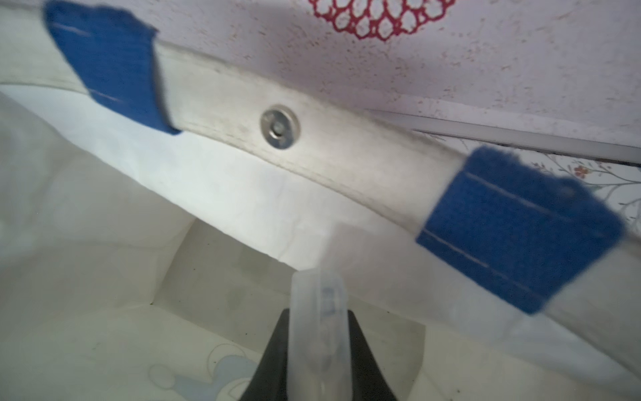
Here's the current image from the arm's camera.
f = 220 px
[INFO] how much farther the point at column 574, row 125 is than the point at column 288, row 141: 22.9cm
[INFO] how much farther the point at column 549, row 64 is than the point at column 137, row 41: 16.0cm
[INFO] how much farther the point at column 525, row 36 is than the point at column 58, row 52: 13.1cm
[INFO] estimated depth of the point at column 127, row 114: 9.2cm
